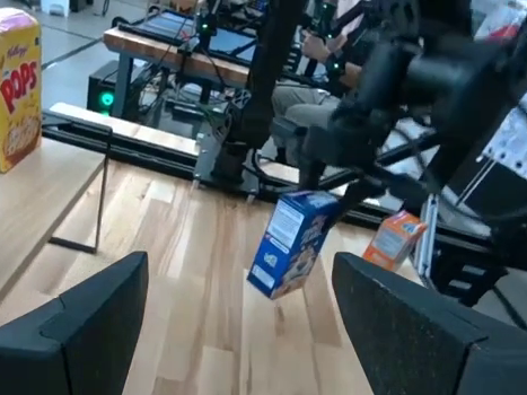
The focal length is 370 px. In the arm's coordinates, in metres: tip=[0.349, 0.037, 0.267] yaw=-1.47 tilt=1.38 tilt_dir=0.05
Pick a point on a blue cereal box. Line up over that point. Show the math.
Blue cereal box: pixel (293, 239)
Spot straight below the gripper: below the image
Error right in the image ~ 0.114 m
Error up in the image ~ 0.239 m
Image right, in the arm's axes = (cos(yaw), sin(yaw)) = (cos(-1.47), sin(-1.47)) = (0.101, -0.995)
Image up, in the arm's axes = (-sin(yaw), cos(yaw)) = (0.995, 0.101)
Move = error right * image right + error up * image up = 0.114 * (0.101, -0.995) + 0.239 * (0.995, 0.101) = (0.249, -0.089) m
Goal = tip + move = (0.349, 0.037) + (0.249, -0.089) = (0.598, -0.052) m
Distance to move = sqrt(0.249**2 + (-0.089)**2) = 0.264 m
Lined up to begin with (within 0.02 m)? 0.264 >= 0.02, so no
